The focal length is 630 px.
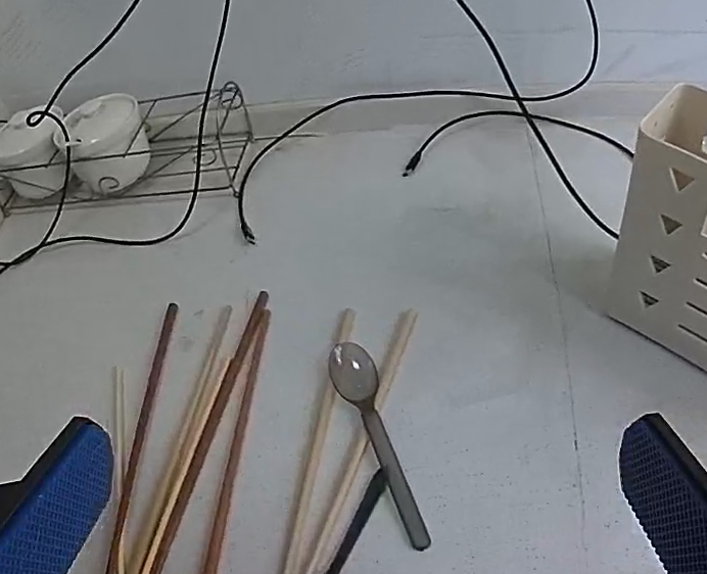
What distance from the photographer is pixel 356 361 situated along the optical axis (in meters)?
0.45

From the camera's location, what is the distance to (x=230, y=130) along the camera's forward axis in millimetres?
677

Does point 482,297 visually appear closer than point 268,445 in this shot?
No

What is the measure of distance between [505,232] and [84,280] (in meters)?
0.40

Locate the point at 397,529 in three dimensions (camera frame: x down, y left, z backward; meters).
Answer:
(0.153, -0.027, -0.374)

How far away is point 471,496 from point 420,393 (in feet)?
0.29

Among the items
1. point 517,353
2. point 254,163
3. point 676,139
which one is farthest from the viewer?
point 254,163

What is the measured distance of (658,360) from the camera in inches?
16.48

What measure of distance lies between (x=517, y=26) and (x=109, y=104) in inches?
16.96

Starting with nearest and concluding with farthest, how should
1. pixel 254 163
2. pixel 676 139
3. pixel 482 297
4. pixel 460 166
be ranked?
pixel 676 139 → pixel 482 297 → pixel 460 166 → pixel 254 163

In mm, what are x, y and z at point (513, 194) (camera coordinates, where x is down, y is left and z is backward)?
(-84, -146, -559)

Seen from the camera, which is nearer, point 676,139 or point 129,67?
point 676,139

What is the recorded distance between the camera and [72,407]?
47.5 centimetres

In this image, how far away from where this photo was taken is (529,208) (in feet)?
1.78

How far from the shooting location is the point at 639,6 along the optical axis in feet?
1.72

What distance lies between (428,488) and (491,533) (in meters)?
0.05

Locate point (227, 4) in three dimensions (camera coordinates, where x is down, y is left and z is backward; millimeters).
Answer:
(-280, 127, -572)

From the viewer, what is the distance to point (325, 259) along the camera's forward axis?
541 millimetres

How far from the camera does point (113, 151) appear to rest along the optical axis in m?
0.60

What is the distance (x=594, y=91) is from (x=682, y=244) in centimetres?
31.1

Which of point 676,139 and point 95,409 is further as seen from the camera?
point 95,409

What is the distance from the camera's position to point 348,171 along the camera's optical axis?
620mm

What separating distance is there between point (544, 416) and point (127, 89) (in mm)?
556
